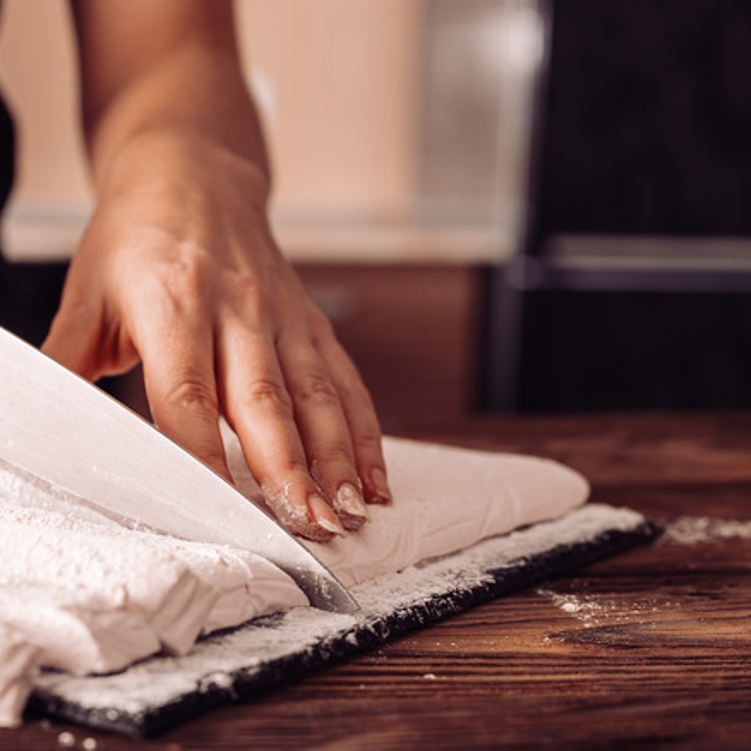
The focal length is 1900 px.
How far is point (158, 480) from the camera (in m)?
0.61
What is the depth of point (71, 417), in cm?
62.5
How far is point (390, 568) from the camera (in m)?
0.62
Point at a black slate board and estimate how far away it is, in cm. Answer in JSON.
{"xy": [331, 633], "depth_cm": 56.2}
